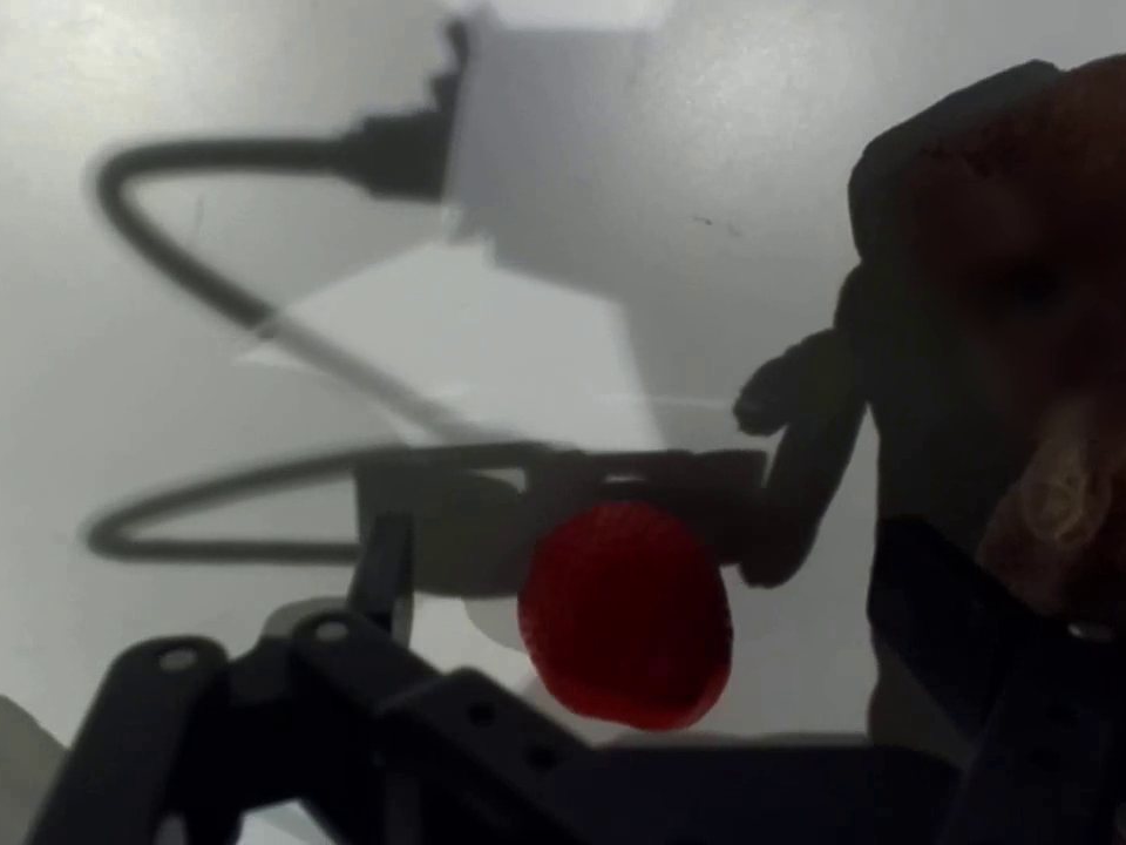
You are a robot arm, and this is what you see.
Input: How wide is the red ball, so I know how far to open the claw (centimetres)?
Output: 4.2 cm
